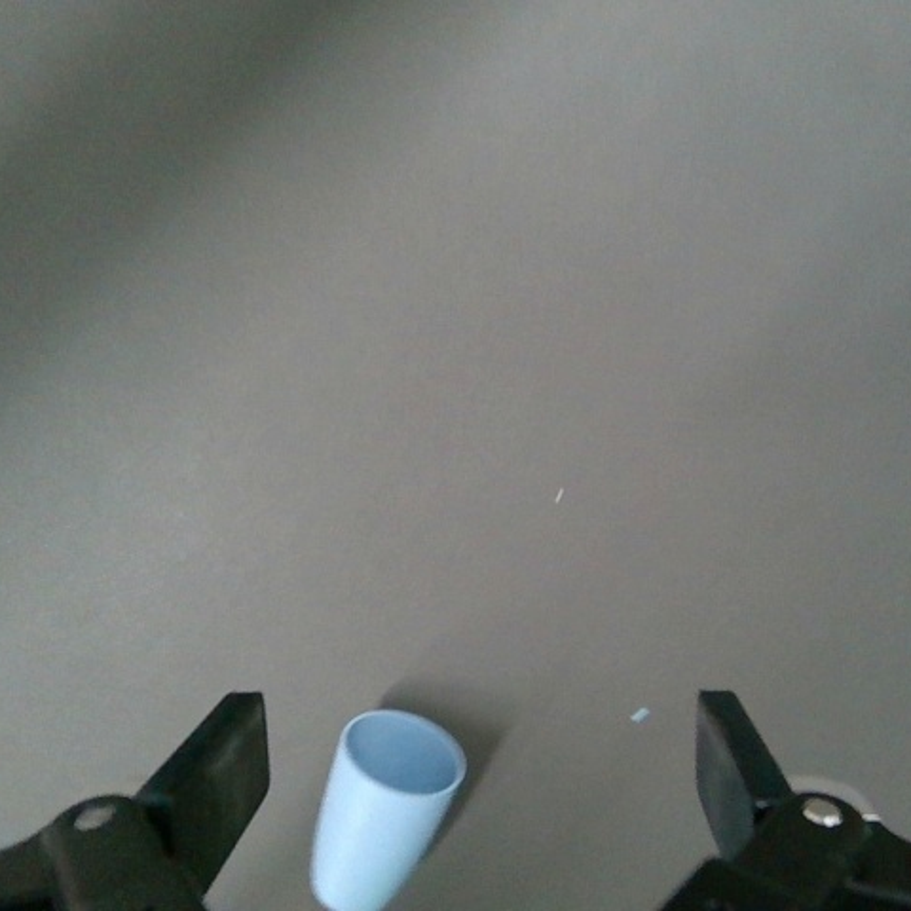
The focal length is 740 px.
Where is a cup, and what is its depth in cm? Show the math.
Pixel: (386, 807)
Edges: (324, 796), (437, 834)
Size in the image = √((437 - 324)² + (834 - 796)²) = 119 px
Physical size ≈ 7.3 cm
Depth = focal length × physical size / size in the image = 740 × 7.3 / 119 = 45.4 cm
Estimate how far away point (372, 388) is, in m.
0.465
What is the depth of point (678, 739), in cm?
49.8
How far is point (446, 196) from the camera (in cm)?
45.1
